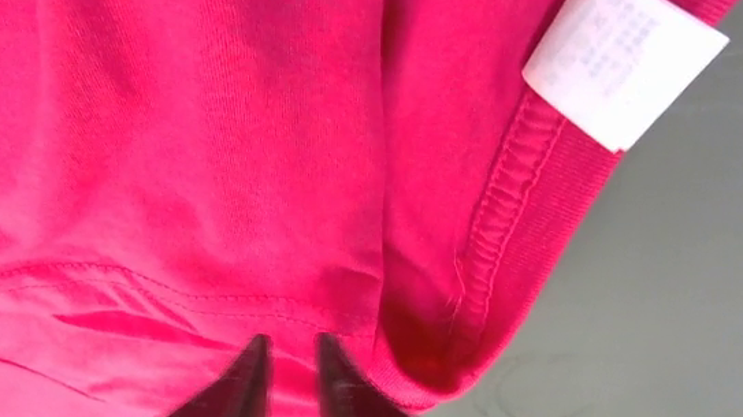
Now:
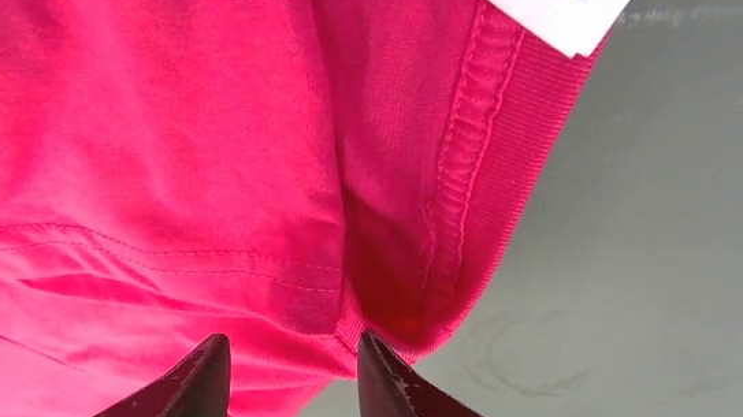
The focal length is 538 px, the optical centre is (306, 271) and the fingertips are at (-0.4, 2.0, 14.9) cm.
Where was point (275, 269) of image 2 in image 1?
[313, 316]
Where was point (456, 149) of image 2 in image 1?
[492, 214]
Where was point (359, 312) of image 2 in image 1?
[390, 358]
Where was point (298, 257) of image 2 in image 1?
[337, 306]
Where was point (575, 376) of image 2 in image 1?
[577, 412]
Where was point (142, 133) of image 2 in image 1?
[201, 189]
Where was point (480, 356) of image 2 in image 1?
[490, 392]
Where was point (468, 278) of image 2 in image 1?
[494, 328]
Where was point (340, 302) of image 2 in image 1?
[373, 349]
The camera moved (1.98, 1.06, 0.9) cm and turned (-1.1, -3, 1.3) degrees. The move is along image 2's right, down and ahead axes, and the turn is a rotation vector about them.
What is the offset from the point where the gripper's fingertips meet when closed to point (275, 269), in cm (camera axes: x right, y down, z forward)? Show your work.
Match in image 1: (313, 316)
Lens distortion: small
Corrected for the turn = (313, 316) rotated by (1.1, 3, -1.3) degrees = (342, 305)
Shift in x = 342 - 275 = 67 px
Pixels from centre = 342 - 306 = 36 px
Depth = (focal length * move right - pixels from centre * move ahead) / shift = (538 * 1.98 - 36 * 0.9) / 67 = (1065.24 - 32.4) / 67 = 1032.84 / 67 = 15.4 cm
Right of the camera = (x - centre x) * depth / focal length = (275 - 306) * 15.4 / 538 = -0.9 cm
Down from the camera = (y - centre y) * depth / focal length = (269 - 271) * 15.4 / 538 = -0.1 cm
Offset = (right, down, depth) - fingertips = (-0.9, -0.1, 15.4) - (-0.4, 2.0, 14.9) = (-0.5, -2.1, 0.5) cm
Between the fingers? no
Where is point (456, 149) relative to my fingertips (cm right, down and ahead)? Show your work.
Match in image 1: (492, 214)
Lens distortion: small
Corrected for the turn = (492, 214) rotated by (1.1, 3, -1.3) degrees = (523, 198)
Shift in x = 523 - 456 = 67 px
Pixels from centre = 523 - 306 = 217 px
Depth = (focal length * move right - pixels from centre * move ahead) / shift = (538 * 1.98 - 217 * 0.9) / 67 = (1065.24 - 195.3) / 67 = 869.94 / 67 = 13.0 cm
Right of the camera = (x - centre x) * depth / focal length = (456 - 306) * 13.0 / 538 = 3.6 cm
Down from the camera = (y - centre y) * depth / focal length = (149 - 271) * 13.0 / 538 = -2.9 cm
Offset = (right, down, depth) - fingertips = (3.6, -2.9, 13.0) - (-0.4, 2.0, 14.9) = (4.0, -4.9, -1.9) cm
Between the fingers? no
